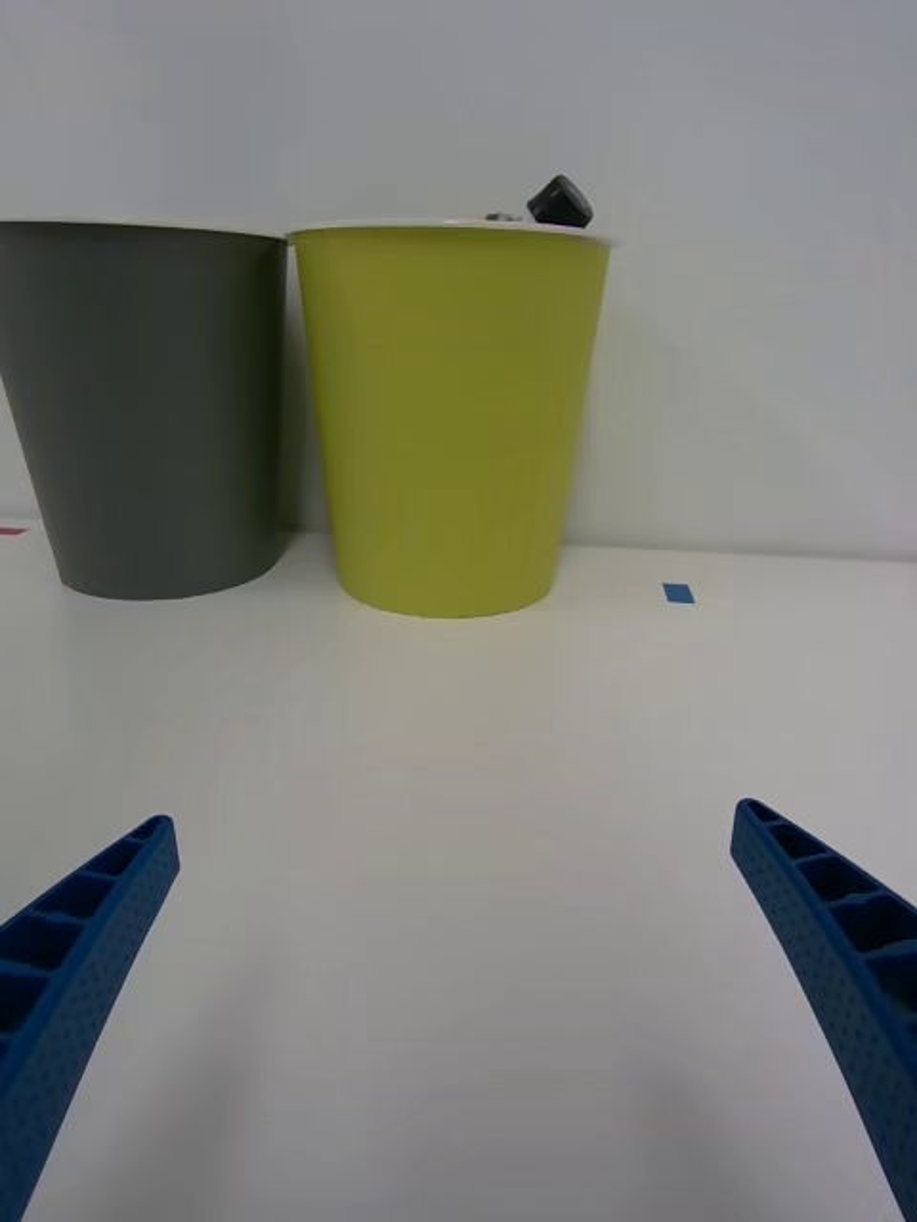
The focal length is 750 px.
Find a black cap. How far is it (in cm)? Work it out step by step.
Location: (562, 201)
Edge pixels: (543, 190), (577, 228)
Size in the image = √((577 − 543)² + (228 − 190)²) = 51 px
Real size ≈ 2.7 cm
Distance from the camera = focal length × real size / size in the image = 750 × 2.7 / 51 = 39.7 cm
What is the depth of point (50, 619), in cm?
47.3
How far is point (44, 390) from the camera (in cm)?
44.2
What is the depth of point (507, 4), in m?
0.482
